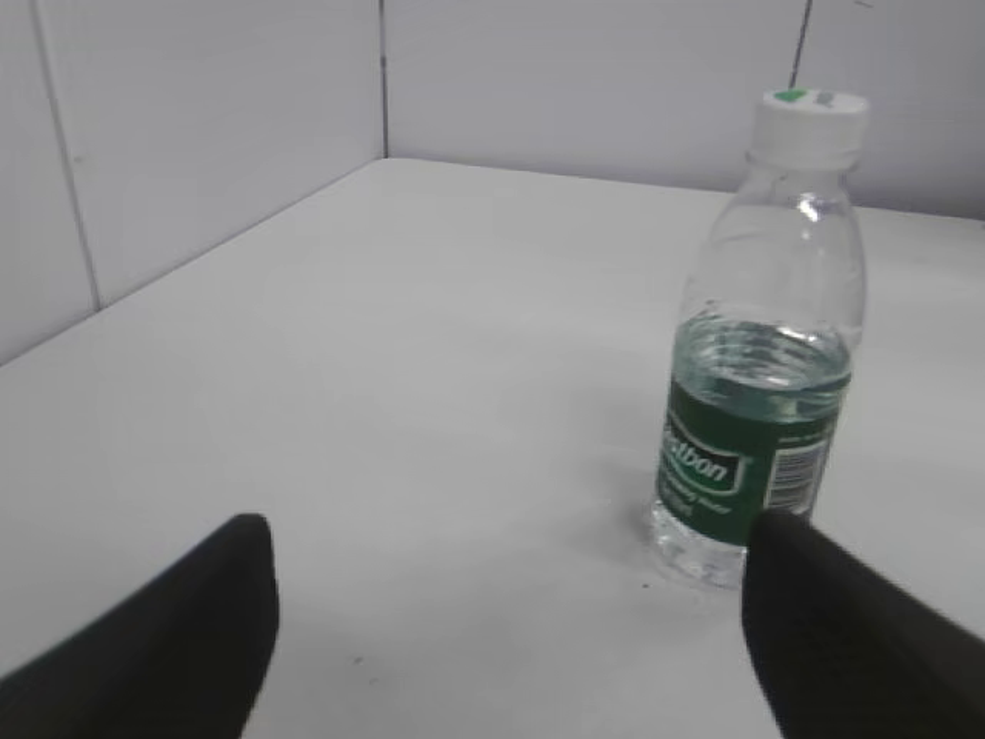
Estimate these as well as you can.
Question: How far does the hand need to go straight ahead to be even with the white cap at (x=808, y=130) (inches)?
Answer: 5.3in

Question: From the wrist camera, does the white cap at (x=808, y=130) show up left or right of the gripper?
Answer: Right

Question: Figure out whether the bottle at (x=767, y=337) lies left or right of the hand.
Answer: Right

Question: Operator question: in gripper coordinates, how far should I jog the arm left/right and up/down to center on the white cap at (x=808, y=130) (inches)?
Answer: 3.5in right / 2.1in up

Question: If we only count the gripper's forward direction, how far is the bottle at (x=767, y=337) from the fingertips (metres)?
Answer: 0.135m

